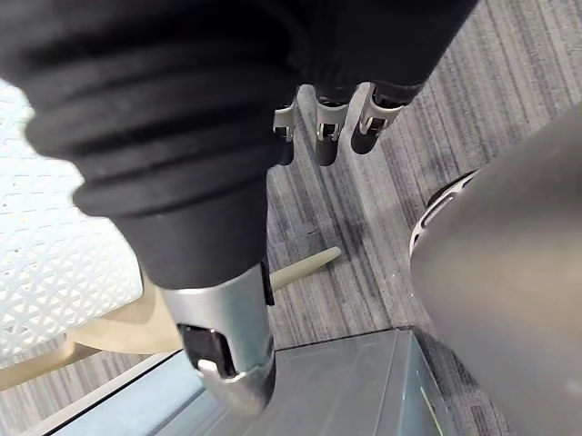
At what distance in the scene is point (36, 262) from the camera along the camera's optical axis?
0.23 metres

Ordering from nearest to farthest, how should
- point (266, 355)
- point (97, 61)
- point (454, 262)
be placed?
point (97, 61) → point (266, 355) → point (454, 262)

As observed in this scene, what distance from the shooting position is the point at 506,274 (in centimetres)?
8.4

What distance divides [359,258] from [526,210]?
0.55 metres

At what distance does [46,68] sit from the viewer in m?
0.04

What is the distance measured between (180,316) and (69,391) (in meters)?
1.72

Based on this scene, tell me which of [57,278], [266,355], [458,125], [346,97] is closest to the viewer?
[266,355]

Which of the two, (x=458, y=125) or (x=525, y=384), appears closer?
(x=525, y=384)

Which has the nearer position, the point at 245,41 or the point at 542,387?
the point at 245,41

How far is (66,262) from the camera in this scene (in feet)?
0.82

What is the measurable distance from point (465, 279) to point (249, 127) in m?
0.09

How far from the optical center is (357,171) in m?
0.60

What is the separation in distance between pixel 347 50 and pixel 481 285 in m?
0.08

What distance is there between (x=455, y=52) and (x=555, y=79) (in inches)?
6.52

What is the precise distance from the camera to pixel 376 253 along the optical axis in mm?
603

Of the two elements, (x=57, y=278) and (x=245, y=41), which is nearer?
(x=245, y=41)

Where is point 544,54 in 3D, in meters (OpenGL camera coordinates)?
(0.434, 0.286, -0.446)

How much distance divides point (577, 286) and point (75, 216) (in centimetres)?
32.7

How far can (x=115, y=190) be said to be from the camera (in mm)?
51

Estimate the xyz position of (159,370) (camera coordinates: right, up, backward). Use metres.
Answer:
(-0.297, -0.347, -0.662)

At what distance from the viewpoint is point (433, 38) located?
74mm

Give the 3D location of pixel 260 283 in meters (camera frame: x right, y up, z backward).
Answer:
(-0.006, -0.015, -0.071)

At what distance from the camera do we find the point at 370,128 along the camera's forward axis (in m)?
0.16
